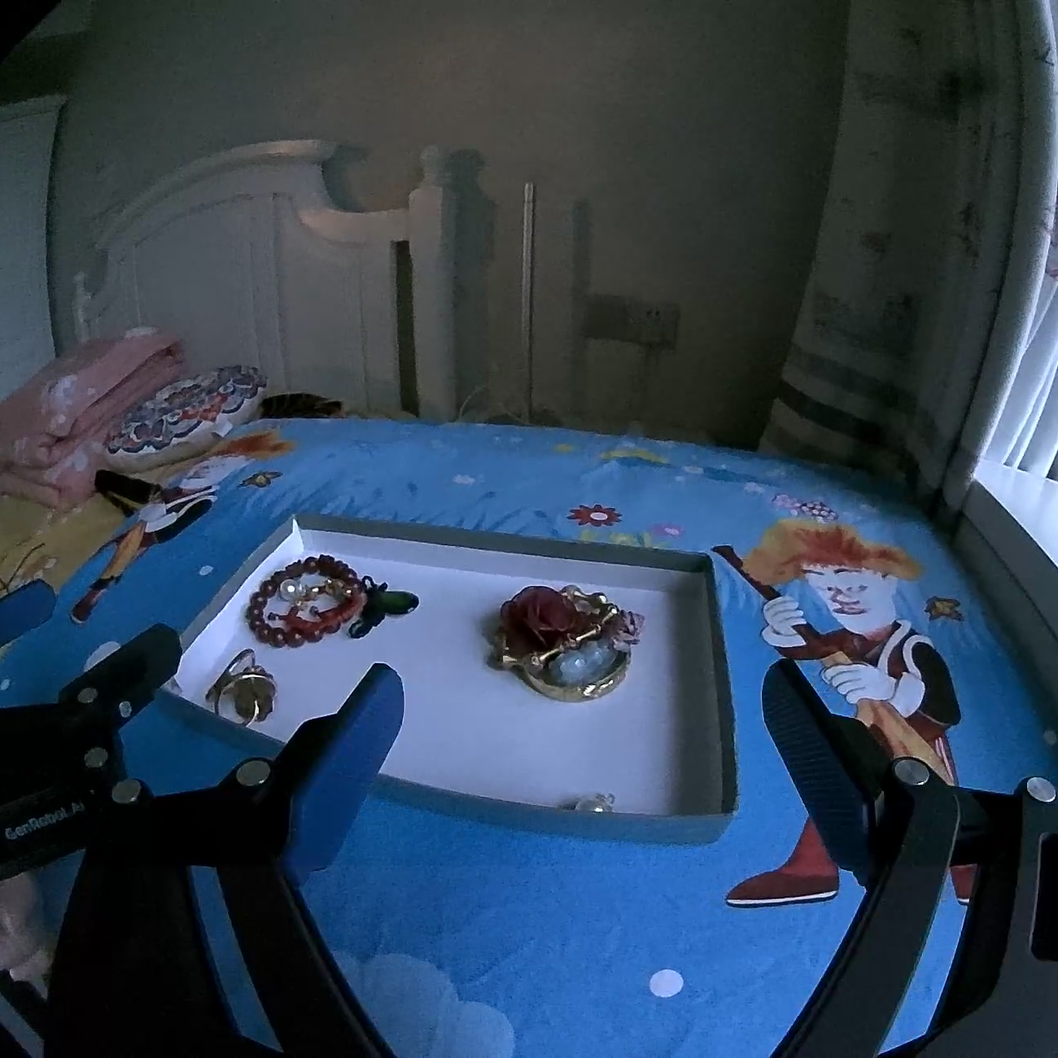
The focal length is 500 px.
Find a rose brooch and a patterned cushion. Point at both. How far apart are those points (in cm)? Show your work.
Rose brooch: pixel (570, 640), depth ≈ 25.3 cm
Patterned cushion: pixel (176, 424), depth ≈ 64.1 cm
Difference across the image ≈ 74.5 cm
Depth difference = 64.1 - 25.3 = 38.8 cm
Total distance = sqrt(difference across the image^2 + depth difference^2) = sqrt(74.5^2 + 38.8^2) = 84.0 cm
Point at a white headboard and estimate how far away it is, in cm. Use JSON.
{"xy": [235, 255], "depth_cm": 84.1}
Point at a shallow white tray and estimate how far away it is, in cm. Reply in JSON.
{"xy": [655, 744], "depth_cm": 22.9}
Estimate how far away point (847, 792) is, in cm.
6.7
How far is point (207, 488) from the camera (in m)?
0.410
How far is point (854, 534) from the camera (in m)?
0.406
